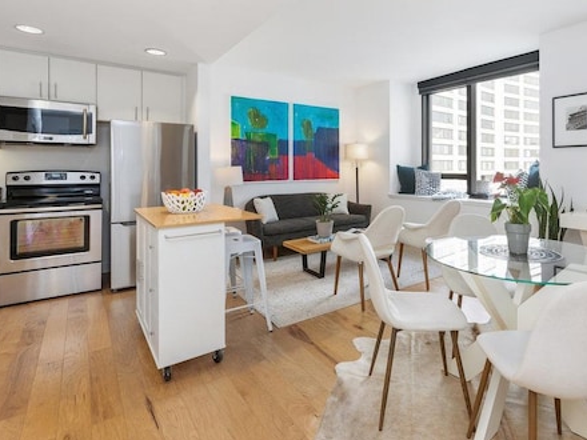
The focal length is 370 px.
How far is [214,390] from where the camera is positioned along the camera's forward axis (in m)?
2.16

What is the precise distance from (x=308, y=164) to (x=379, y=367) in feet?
12.8

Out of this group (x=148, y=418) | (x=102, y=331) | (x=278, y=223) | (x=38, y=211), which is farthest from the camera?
(x=278, y=223)

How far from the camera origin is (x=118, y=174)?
3.90m

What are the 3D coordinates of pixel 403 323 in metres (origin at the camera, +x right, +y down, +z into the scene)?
(0.52, 0.48, 1.68)

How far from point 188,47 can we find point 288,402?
3.13m

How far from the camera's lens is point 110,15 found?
288 cm

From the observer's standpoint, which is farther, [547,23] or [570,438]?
[547,23]

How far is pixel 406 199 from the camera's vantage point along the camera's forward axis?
17.3 ft

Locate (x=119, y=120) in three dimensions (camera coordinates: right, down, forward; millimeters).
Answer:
(-1680, -998, 3908)

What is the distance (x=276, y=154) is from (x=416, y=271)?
2613mm

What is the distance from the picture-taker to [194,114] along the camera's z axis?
14.0 ft

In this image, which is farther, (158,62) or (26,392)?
(158,62)

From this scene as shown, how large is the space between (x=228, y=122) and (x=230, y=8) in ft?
8.27

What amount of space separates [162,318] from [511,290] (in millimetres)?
2121

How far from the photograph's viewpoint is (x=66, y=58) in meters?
3.96

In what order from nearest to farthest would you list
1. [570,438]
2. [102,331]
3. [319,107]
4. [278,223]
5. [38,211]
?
[570,438] < [102,331] < [38,211] < [278,223] < [319,107]

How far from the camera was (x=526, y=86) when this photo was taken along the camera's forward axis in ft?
13.6

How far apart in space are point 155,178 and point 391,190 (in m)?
3.27

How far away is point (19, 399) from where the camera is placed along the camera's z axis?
2219 mm

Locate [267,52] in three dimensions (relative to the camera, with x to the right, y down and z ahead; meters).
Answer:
(-0.28, -1.99, 4.36)

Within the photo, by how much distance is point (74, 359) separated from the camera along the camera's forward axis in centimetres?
262
